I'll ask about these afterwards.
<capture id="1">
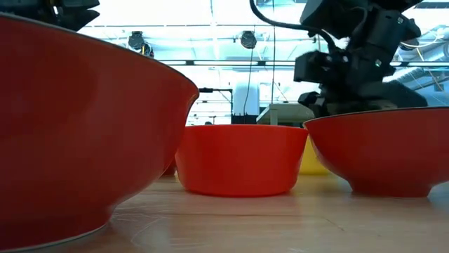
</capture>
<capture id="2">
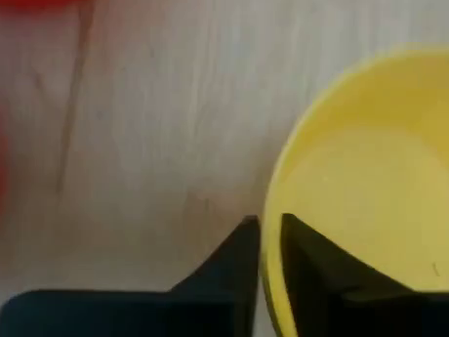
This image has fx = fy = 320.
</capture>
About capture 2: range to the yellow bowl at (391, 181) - 12.6cm.
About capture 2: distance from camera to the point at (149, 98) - 12.8cm.
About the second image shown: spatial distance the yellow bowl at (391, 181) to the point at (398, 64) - 4.6cm.
